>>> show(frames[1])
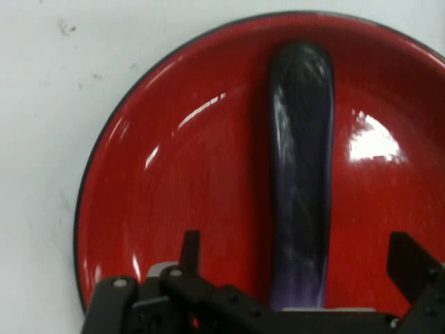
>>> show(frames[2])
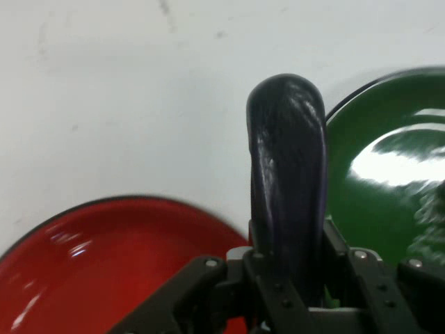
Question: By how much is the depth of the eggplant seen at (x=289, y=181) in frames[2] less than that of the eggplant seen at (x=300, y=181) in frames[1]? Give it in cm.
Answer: 8.3 cm

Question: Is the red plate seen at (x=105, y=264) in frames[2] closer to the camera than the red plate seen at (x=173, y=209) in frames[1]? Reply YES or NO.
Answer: NO

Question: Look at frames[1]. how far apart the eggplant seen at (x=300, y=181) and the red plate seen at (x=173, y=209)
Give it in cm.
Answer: About 8.0 cm

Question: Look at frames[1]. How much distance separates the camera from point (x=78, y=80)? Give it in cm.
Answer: About 28.7 cm

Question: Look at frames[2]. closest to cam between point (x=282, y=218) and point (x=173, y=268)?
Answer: Point (x=282, y=218)

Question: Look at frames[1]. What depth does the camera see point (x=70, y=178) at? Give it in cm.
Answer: About 27.6 cm

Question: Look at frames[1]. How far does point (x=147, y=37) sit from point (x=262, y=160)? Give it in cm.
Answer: About 11.6 cm

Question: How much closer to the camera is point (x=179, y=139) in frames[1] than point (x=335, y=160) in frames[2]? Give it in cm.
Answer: 6.0 cm

